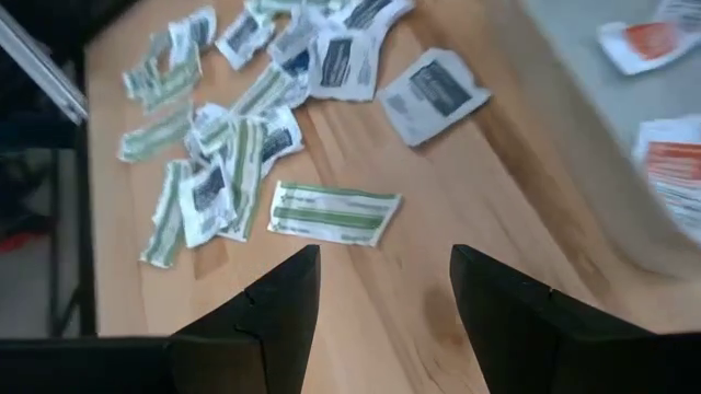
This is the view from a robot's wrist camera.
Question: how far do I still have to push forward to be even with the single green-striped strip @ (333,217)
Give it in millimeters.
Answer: 103

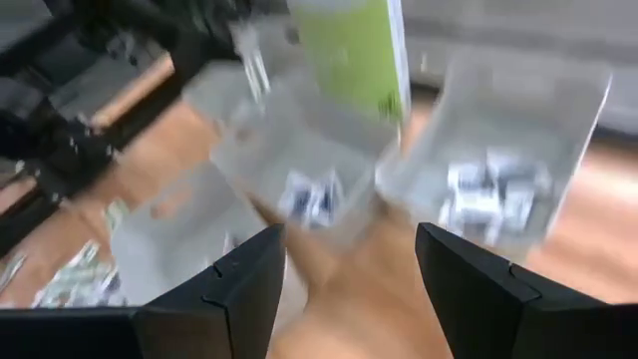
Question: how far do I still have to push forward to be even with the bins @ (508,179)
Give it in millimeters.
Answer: 203

